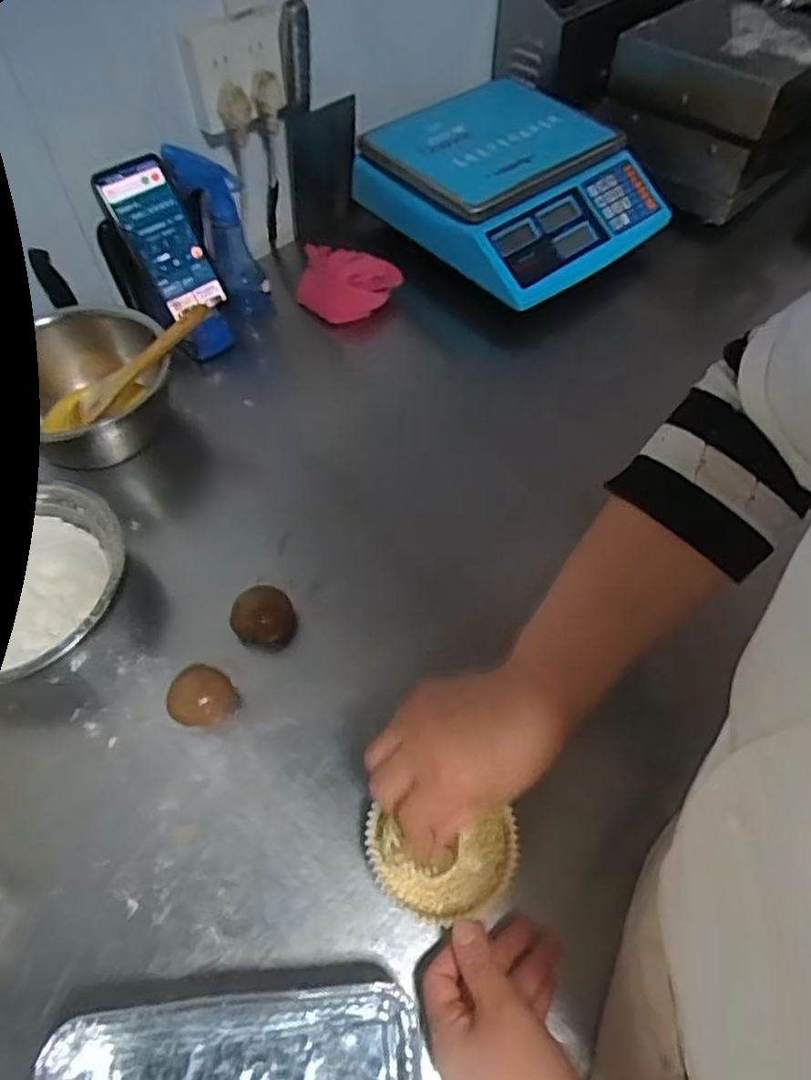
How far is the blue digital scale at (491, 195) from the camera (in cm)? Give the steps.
Opposite edges: (396, 119), (613, 264)
Actual size parallel to the image plane: about 31.7 cm
Size in the image = sqrt((613 - 396)^2 + (264 - 119)^2) = 261 px
Focal length: about 640 px
Distance = focal length * actual size / size in the image = 640 * 31.7 / 261 = 77.7 cm
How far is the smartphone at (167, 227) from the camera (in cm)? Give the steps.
Opposite edges: (121, 164), (191, 306)
Actual size parallel to the image plane: about 16.6 cm
Size in the image = sqrt((191 - 121)^2 + (306 - 164)^2) = 158 px
Distance = focal length * actual size / size in the image = 640 * 16.6 / 158 = 67.2 cm
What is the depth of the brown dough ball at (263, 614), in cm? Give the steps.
Opposite edges: (229, 618), (298, 618)
Actual size parallel to the image plane: about 5.7 cm
Size in the image = 298 - 229 = 69 px
Distance = focal length * actual size / size in the image = 640 * 5.7 / 69 = 52.9 cm
